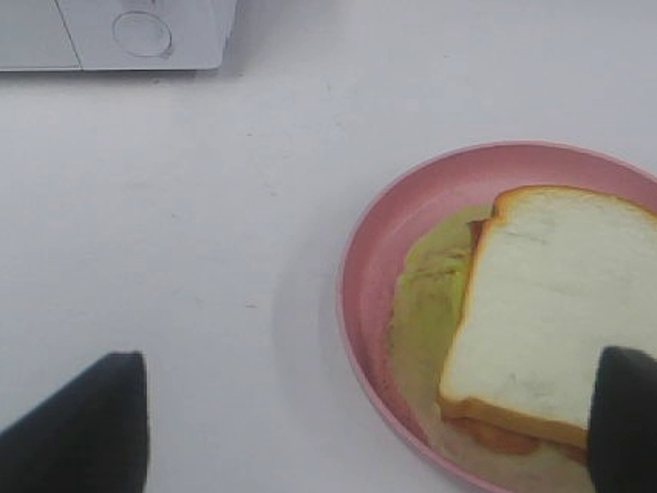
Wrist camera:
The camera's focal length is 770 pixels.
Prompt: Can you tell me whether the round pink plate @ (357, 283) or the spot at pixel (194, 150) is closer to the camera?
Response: the round pink plate @ (357, 283)

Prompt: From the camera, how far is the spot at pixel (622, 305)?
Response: about 35.3 centimeters

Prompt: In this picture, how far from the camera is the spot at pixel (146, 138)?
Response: about 50.1 centimeters

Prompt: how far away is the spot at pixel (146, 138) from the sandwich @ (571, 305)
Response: about 28.9 centimeters

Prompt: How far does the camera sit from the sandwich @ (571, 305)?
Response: about 35.5 centimeters

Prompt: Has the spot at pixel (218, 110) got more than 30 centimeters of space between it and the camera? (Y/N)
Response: Y

